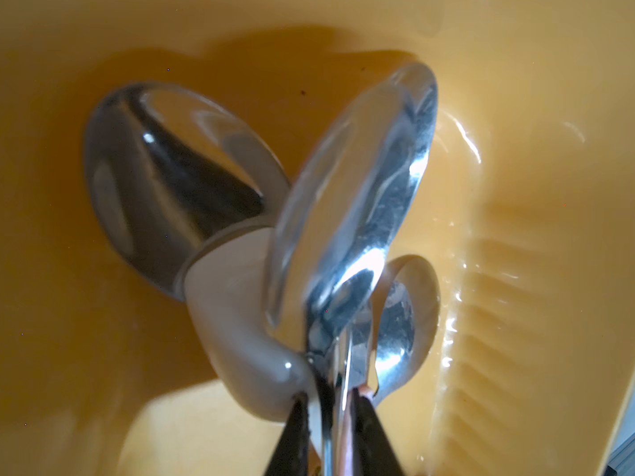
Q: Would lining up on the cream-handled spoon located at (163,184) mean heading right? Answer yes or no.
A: No.
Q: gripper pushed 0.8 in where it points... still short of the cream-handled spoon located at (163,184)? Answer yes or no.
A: No.
